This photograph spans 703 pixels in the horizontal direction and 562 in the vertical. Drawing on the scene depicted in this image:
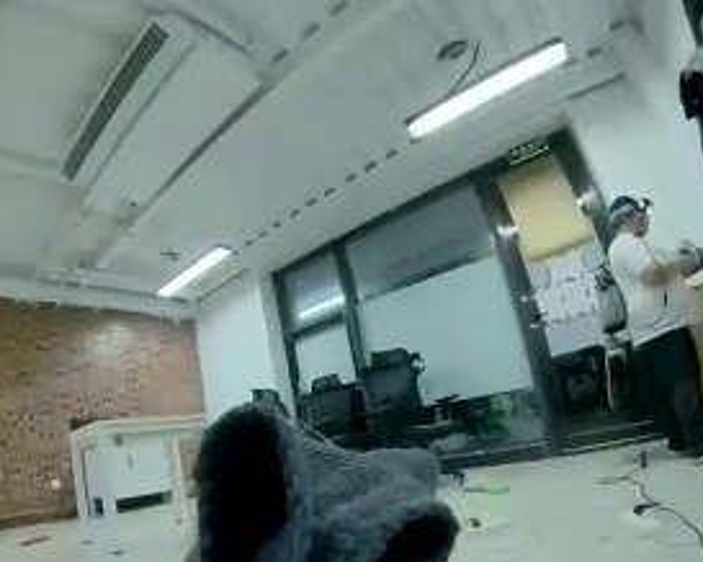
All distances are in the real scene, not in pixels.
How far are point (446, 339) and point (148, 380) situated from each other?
3394mm

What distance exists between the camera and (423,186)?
4069 mm

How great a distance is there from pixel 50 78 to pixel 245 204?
211.4cm

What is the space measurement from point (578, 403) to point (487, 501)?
152.7 cm

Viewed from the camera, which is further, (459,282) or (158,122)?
(459,282)

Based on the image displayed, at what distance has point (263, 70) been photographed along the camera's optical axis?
2.582 metres

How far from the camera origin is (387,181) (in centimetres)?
397.2

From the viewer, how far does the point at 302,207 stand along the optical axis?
418.3cm

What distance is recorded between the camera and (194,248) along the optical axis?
13.841 ft

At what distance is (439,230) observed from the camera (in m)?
3.941

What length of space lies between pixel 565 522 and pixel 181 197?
3620mm

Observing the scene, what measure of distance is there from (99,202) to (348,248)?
2574 millimetres

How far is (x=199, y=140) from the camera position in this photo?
272.9 cm

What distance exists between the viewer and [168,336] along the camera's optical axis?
4686mm

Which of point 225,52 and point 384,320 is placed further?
point 384,320

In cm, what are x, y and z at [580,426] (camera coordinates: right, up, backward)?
(184.6, -100.9, -285.3)

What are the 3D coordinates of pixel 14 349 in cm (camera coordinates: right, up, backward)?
(-334.7, -48.5, -296.2)

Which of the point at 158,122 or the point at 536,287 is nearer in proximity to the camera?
the point at 158,122

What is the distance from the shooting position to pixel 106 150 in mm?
2421

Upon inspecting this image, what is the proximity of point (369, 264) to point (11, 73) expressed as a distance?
3467 mm

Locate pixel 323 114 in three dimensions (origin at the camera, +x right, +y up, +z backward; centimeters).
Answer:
(-18.3, 132.0, -317.8)
